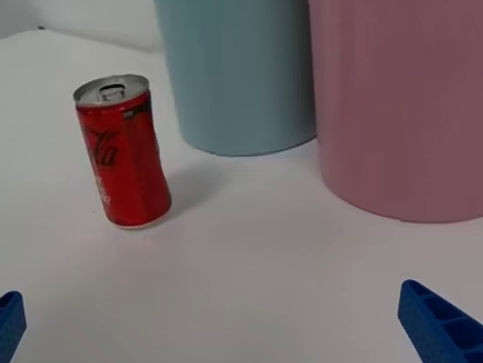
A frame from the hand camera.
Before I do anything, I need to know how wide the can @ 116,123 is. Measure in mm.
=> 47
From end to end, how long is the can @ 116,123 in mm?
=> 110
